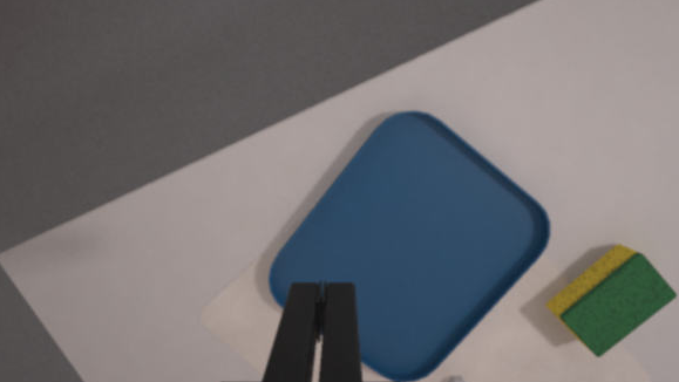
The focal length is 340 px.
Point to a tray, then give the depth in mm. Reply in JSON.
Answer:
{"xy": [415, 243], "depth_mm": 331}

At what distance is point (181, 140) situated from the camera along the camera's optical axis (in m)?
1.15

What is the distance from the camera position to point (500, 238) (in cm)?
33.1

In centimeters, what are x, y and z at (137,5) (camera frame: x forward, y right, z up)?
(106.8, -62.5, 57.6)

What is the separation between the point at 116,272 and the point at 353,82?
36.92 inches

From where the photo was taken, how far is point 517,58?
302 mm

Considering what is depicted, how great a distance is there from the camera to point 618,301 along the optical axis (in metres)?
0.32

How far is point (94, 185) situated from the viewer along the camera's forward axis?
3.869 ft

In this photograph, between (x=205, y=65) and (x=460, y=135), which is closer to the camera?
(x=460, y=135)

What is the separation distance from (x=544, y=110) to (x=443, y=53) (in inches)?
4.22

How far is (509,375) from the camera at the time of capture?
1.201 ft

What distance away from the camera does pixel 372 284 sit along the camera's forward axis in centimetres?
33.9

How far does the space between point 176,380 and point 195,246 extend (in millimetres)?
150

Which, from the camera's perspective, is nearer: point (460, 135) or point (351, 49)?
point (460, 135)

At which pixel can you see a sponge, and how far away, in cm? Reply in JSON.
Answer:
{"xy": [611, 299], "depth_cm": 31.9}

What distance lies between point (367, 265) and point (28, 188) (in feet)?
4.51

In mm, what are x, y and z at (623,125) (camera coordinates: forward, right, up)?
(315, 262, 60)

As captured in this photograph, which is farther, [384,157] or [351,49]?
[351,49]

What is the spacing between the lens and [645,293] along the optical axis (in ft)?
1.04
